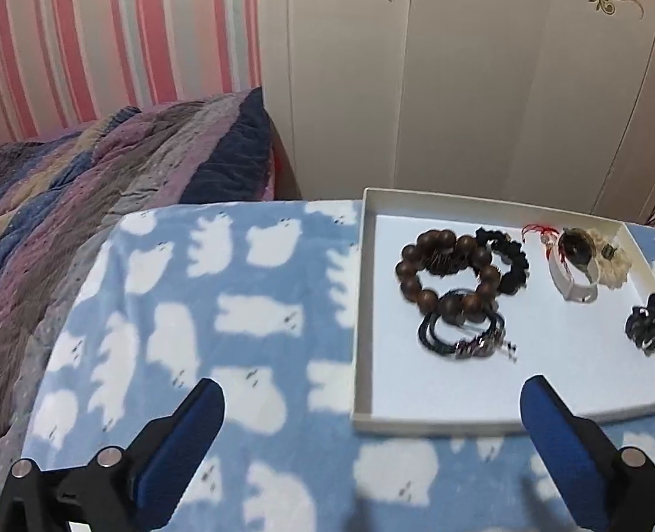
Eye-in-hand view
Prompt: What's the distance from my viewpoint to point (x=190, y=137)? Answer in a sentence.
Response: In camera coordinates, point (x=190, y=137) has a depth of 1.103 metres.

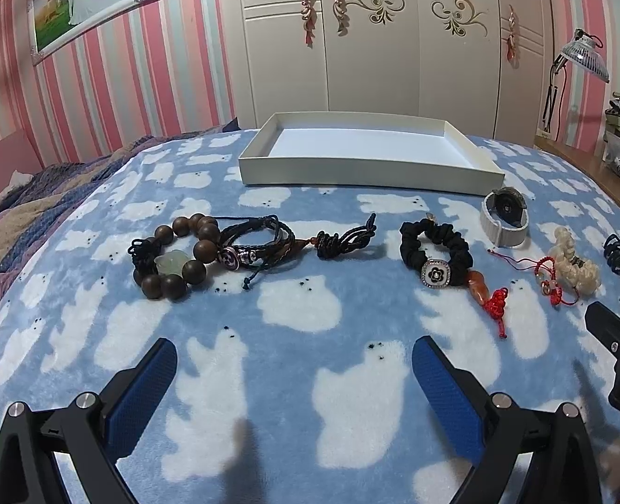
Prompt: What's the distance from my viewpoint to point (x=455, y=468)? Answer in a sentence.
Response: In camera coordinates, point (x=455, y=468) has a depth of 0.109 metres.

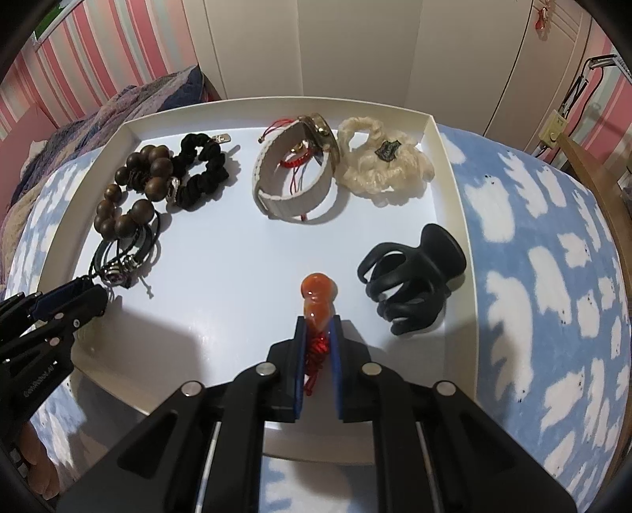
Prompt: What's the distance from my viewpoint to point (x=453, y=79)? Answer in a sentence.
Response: In camera coordinates, point (x=453, y=79) has a depth of 0.647 metres.

